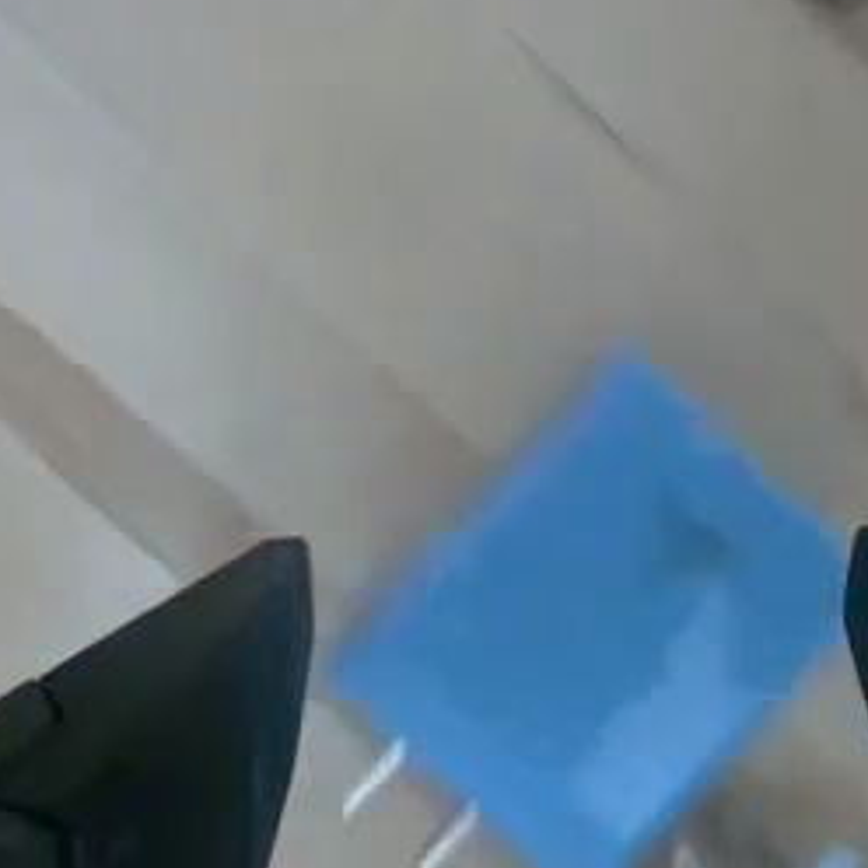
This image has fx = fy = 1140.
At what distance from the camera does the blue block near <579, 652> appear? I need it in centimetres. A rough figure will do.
~14 cm
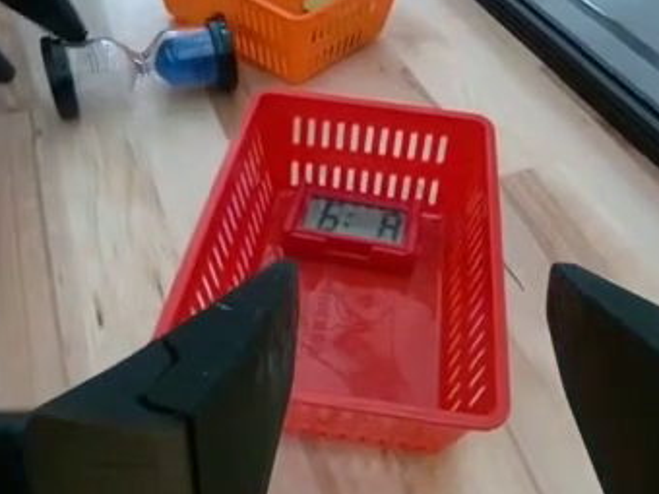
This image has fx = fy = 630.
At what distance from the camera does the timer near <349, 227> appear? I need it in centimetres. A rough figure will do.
~30 cm
